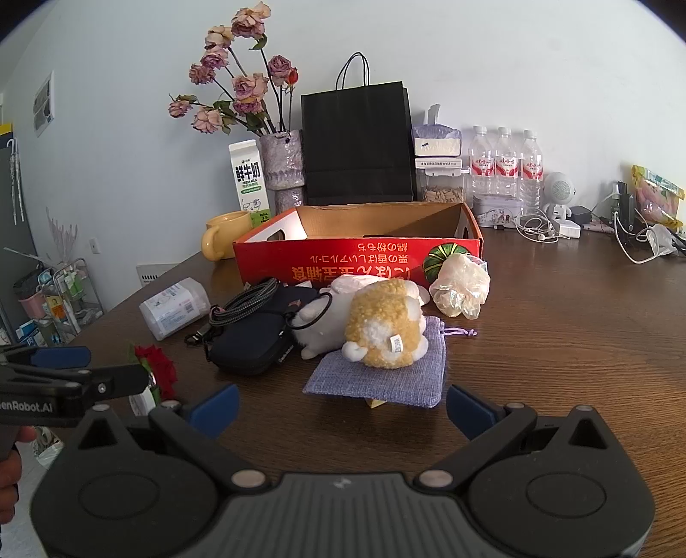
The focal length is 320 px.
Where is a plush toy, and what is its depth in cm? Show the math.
Pixel: (386, 324)
Edge pixels: (349, 316), (424, 329)
Size in the image = sqrt((424 - 349)**2 + (329 - 316)**2) = 76 px
Actual size ~ 5.4 cm
Depth = focal length * actual size / size in the image = 320 * 5.4 / 76 = 22.7 cm
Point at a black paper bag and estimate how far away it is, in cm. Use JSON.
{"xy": [358, 156], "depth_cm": 66.2}
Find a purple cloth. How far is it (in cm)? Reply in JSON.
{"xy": [418, 384], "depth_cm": 20.8}
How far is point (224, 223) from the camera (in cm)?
56.2
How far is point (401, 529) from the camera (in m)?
0.042
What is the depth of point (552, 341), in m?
0.270
